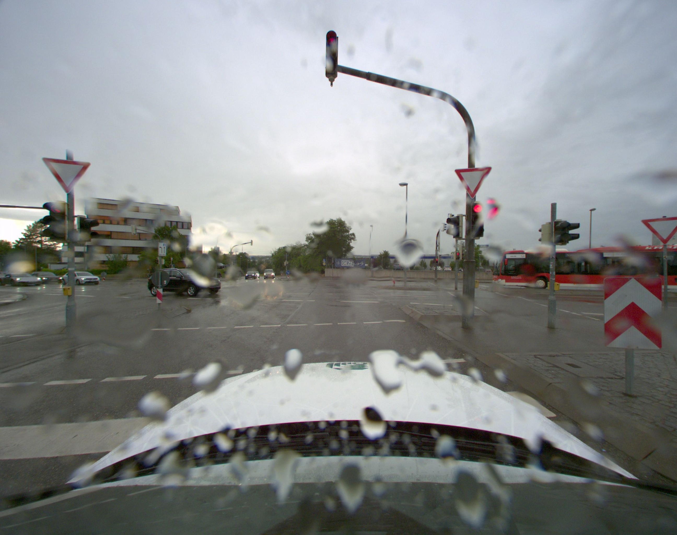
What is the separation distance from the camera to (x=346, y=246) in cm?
5020

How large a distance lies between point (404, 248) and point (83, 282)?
1322 inches

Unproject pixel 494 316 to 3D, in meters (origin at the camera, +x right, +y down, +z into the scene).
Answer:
(4.85, 1.59, 8.13)

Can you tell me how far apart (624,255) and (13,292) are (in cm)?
4376

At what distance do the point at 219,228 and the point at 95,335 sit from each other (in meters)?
35.8

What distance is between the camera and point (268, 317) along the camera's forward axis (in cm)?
798

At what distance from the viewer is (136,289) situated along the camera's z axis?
28.0 feet

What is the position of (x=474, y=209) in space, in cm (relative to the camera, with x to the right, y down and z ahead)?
(319, -135, 614)

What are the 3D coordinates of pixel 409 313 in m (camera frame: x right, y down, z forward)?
(2.11, 1.48, 8.11)

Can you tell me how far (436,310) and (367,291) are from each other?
8668 mm

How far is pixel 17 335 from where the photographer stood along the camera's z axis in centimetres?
630

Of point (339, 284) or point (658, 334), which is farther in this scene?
point (339, 284)

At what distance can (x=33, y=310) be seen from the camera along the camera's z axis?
35.1ft

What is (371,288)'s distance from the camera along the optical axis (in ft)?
66.6

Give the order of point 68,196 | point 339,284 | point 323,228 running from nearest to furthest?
point 68,196 → point 339,284 → point 323,228

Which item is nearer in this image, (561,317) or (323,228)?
(561,317)

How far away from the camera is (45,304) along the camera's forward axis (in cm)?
1224

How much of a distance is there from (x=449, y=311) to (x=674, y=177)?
589 centimetres

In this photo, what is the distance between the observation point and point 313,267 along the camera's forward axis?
6358 centimetres

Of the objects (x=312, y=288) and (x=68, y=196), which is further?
(x=312, y=288)

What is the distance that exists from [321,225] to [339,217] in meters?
5.16

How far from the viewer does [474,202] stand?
614 centimetres

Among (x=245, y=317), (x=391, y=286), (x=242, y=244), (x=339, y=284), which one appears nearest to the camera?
(x=245, y=317)
